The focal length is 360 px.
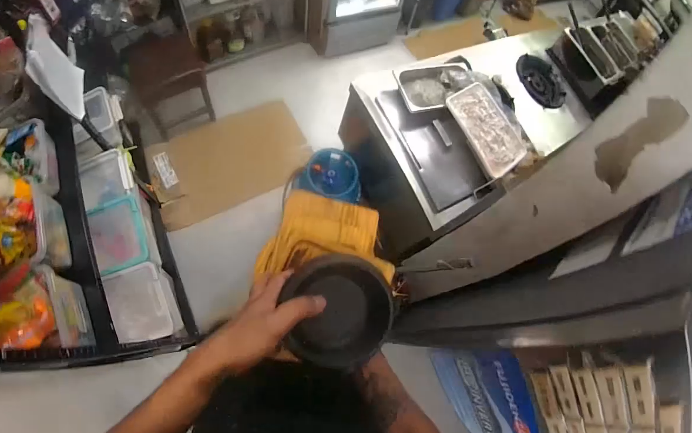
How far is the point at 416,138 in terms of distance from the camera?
3.780 ft

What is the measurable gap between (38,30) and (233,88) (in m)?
1.291

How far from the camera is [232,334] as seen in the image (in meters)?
0.329

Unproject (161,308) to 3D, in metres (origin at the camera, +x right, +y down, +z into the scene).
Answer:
(-0.503, 0.273, 0.902)

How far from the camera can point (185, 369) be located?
12.51 inches

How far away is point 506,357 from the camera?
0.454 meters

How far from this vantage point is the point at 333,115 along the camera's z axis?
6.721 feet

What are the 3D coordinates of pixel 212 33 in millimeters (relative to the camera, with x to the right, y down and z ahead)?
(-717, -1038, 1754)

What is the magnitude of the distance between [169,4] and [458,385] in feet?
6.330

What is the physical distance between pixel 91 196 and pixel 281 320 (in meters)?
1.033

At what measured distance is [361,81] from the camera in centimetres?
118.6

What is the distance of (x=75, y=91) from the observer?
762mm

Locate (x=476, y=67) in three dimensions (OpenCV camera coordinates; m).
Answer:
(0.590, -0.605, 1.390)

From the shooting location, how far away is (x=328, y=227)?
54.9 centimetres

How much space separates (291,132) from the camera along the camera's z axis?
196.3cm

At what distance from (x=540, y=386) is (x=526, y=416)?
92 mm
